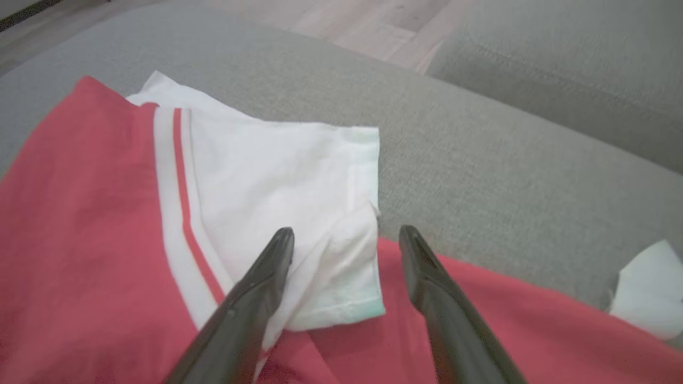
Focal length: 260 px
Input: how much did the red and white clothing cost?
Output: can't tell from the photo
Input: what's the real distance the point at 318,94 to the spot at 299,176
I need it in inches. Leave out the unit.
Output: 3.6
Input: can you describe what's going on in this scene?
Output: a red and white garment is lying loosely on a grey upholstered surface that looks like a sofa. two dark gripper fingers reach in from the bottom of the view, close to a raised white fold of the cloth. some light wood-look flooring shows in the background.
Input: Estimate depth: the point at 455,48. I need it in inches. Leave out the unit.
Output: 13.5
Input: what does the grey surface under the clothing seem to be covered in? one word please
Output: fabric
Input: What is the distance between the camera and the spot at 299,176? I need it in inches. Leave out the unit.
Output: 6.0
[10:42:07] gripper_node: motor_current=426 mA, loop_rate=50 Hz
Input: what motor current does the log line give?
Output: the log line gives a motor current of 426 mA.
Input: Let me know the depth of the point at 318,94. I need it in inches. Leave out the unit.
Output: 8.2
